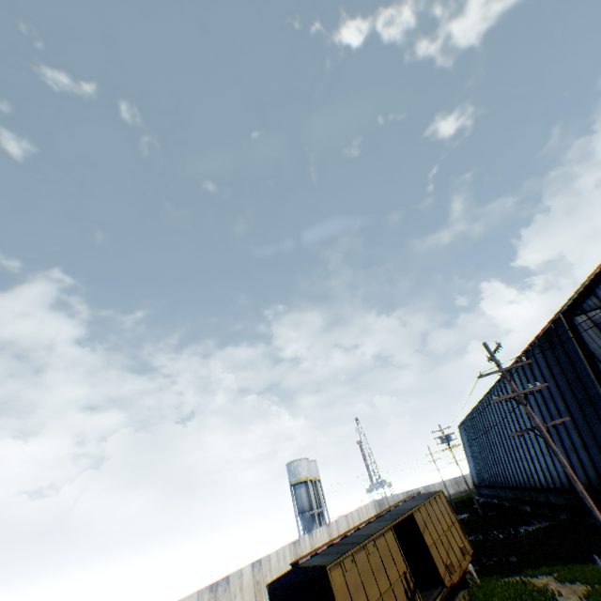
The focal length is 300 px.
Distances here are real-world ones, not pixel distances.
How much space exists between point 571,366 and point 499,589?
13144 millimetres

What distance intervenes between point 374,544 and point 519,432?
301 inches

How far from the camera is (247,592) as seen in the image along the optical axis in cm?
1456

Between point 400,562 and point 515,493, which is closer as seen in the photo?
point 400,562

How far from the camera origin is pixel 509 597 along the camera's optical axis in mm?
13164

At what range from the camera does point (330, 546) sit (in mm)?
12766

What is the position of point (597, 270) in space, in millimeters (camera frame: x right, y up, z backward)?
(19859, 1976, -20078)

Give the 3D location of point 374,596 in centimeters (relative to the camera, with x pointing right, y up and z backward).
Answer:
(272, -1095, -1110)

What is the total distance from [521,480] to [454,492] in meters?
45.4

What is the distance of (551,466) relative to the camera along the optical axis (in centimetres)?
2373

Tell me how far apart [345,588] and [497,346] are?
440 inches

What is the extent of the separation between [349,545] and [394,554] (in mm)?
2651

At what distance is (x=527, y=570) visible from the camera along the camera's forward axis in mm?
15656

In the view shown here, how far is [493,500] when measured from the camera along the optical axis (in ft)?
138

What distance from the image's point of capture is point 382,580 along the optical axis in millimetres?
11820

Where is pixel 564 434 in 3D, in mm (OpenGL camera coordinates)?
(18542, -9386, -21078)

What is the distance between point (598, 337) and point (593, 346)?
754 millimetres

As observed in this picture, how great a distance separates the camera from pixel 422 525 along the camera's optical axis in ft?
51.9

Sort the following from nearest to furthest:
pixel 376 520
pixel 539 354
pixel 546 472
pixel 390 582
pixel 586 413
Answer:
pixel 390 582 → pixel 376 520 → pixel 586 413 → pixel 539 354 → pixel 546 472

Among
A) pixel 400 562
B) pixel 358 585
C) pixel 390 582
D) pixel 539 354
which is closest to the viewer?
pixel 358 585

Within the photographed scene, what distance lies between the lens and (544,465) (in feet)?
82.0

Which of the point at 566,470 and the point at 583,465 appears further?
the point at 583,465

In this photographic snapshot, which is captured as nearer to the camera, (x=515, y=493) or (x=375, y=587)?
(x=375, y=587)
